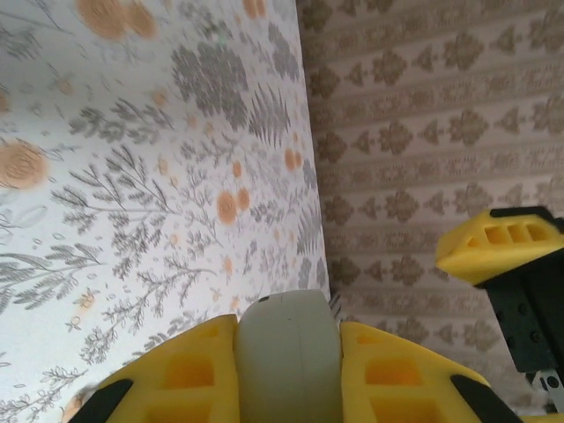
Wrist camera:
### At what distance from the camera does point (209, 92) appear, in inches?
15.3

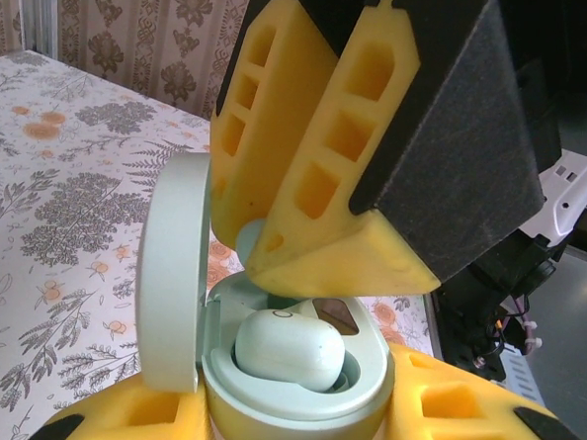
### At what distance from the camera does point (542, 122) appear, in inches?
3.3

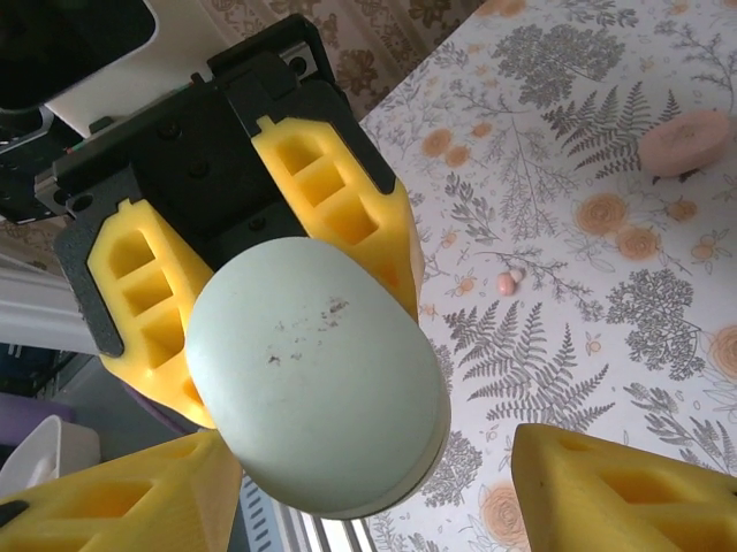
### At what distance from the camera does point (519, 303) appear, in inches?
15.3

